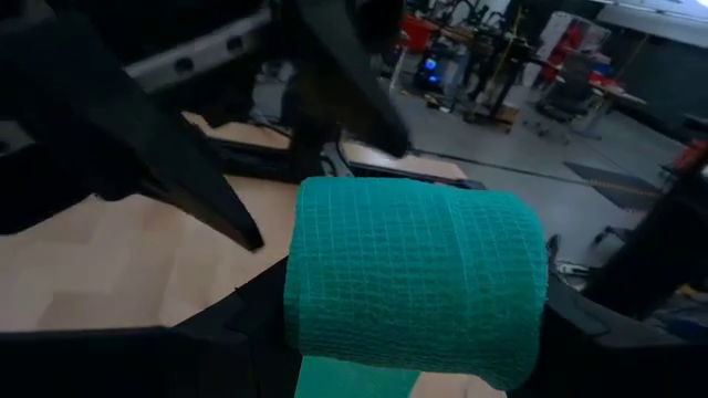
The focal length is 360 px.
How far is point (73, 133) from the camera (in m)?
0.10
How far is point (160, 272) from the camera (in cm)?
36.0
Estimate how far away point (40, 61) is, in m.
0.09
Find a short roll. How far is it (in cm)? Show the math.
Position in the image: (415, 289)
Edge pixels: (283, 287), (547, 287)
Apparent span = 547 − 283 = 264 px
Actual span ≈ 5.2 cm
Distance = focal length × actual span ÷ apparent span = 360 × 5.2 ÷ 264 = 7.1 cm
